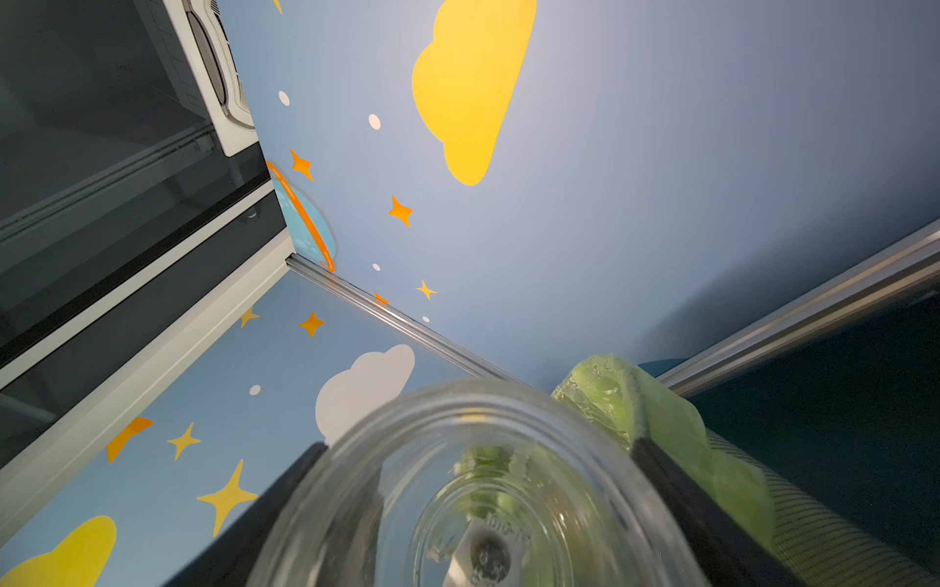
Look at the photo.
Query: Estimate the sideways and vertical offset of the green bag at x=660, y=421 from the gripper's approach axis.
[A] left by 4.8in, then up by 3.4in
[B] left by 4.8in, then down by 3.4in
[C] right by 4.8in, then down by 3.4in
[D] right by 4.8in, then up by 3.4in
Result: [C] right by 4.8in, then down by 3.4in
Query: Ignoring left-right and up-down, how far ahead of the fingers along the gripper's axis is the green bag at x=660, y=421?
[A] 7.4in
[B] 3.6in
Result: [B] 3.6in
